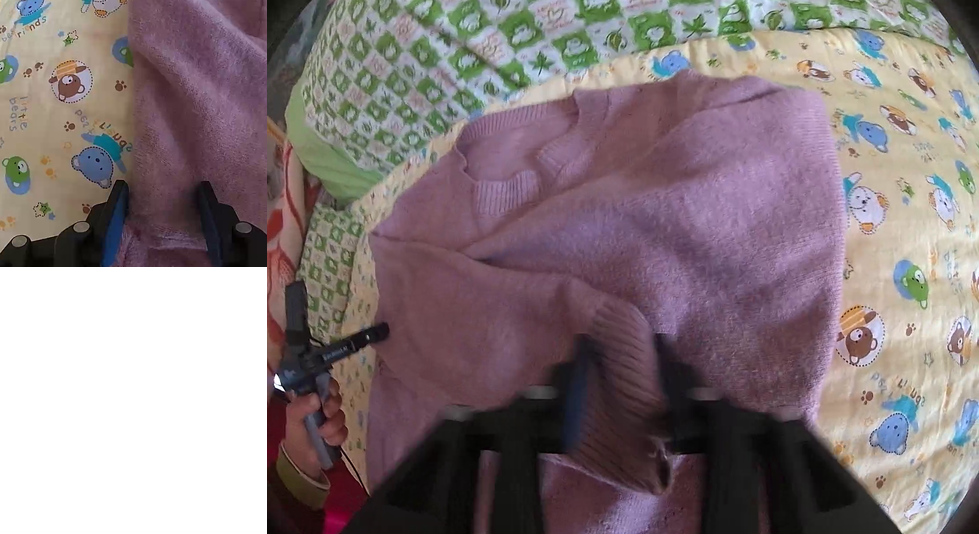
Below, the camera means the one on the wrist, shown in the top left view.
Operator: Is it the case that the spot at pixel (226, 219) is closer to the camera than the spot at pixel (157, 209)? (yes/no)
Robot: Yes
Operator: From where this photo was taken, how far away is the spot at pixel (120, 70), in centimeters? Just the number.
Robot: 14.2
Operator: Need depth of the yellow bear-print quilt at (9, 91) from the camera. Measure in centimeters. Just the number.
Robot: 14.4
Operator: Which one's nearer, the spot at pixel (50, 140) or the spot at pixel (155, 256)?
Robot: spot at pixel (155, 256)
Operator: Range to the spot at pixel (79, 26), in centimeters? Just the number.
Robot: 14.4
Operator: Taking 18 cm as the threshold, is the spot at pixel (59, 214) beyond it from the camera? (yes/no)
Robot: No
